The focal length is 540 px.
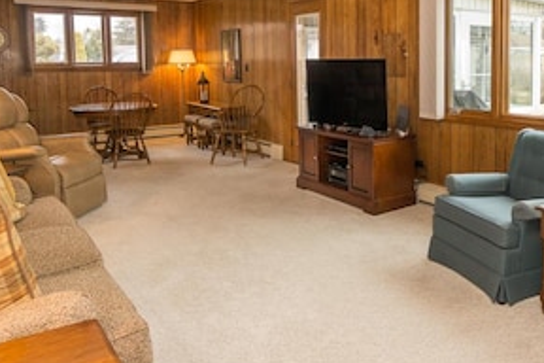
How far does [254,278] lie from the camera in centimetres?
362

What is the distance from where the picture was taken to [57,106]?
9452 mm

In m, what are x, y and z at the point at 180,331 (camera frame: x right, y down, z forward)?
(-0.43, 0.74, 3.03)

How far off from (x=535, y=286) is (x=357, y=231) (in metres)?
1.63

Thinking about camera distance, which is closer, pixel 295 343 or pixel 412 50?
pixel 295 343

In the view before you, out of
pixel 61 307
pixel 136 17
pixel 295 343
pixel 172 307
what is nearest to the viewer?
pixel 61 307

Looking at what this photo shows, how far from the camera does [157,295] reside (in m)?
3.48

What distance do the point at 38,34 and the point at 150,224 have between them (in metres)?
5.73

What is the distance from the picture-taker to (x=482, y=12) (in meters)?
4.29

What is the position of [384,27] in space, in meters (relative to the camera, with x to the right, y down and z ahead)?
(1.15, -1.57, 5.24)

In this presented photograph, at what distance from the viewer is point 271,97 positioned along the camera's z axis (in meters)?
7.65

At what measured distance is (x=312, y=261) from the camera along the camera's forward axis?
12.6 ft

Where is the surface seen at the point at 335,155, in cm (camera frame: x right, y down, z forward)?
(66, -27, 542)

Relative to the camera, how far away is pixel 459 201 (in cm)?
333

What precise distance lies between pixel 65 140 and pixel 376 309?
381 cm

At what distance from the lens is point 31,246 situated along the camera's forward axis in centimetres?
274

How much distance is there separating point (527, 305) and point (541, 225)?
0.47m

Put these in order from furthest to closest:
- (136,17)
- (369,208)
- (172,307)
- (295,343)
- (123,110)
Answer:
(136,17), (123,110), (369,208), (172,307), (295,343)

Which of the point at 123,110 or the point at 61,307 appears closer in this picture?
the point at 61,307

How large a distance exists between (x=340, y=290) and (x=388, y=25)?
9.72 feet

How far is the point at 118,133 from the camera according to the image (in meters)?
7.65

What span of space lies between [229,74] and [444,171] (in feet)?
16.0
